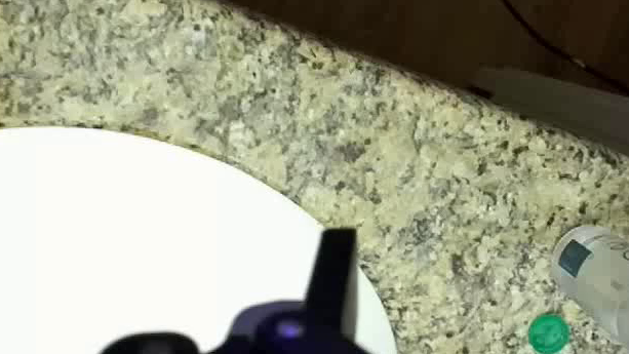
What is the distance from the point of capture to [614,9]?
1.407 metres

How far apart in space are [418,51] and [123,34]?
96.9 cm

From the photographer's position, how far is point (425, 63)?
1.404 metres

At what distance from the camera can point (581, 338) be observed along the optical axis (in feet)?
1.851

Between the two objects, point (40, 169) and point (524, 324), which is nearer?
point (40, 169)

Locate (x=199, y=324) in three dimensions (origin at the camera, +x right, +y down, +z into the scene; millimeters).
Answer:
(-77, 102, 537)

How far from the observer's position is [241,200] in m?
0.515

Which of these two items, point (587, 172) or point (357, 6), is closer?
point (587, 172)

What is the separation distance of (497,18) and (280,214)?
100.7 centimetres

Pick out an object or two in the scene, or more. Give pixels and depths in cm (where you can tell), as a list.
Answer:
- clear bottle [624,293]
- sink [30,262]: 51.6 cm
- small green disc [548,333]: 55.8 cm

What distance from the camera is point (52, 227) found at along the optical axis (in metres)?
0.511

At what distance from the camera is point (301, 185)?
520mm

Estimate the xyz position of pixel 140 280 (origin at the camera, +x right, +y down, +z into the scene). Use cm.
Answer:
(-11.4, 6.9, 52.6)

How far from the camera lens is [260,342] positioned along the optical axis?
11.5cm

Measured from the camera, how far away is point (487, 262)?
544 mm

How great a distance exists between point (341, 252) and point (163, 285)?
1.321 feet

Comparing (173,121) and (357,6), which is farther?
(357,6)

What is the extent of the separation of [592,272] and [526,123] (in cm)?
11.4
